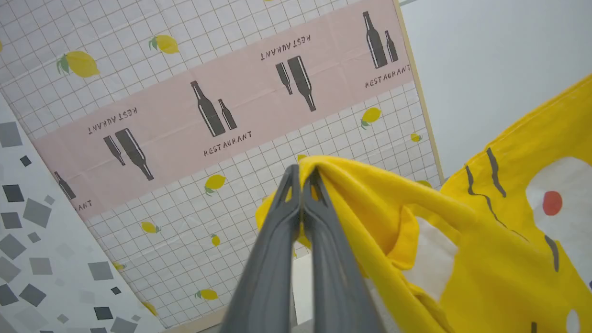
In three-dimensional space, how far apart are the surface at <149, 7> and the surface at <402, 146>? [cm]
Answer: Approx. 92.7 cm
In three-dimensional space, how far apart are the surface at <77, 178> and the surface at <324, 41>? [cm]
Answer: Approx. 91.2 cm
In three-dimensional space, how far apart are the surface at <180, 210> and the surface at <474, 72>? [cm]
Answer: Approx. 135.3 cm
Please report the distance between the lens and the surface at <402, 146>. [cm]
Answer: Approx. 85.5 cm
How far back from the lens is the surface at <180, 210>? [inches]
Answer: Approx. 31.5 in
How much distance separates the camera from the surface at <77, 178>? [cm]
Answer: Approx. 72.0 cm
